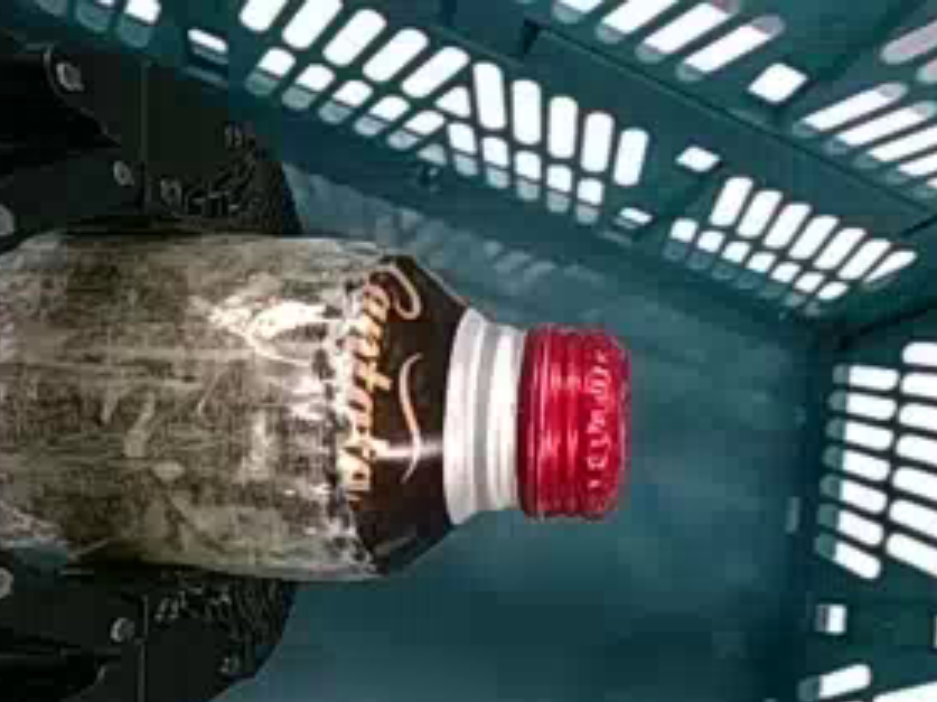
Does nudging the red cap @ (575,394) on its right side, as the camera sees it, move it farther or closer, relative to the red-capped bottle @ (250,411)? closer
Looking at the front of a transparency of this image, is the red-capped bottle @ (250,411) on the right or left of the red cap @ (575,394)? left
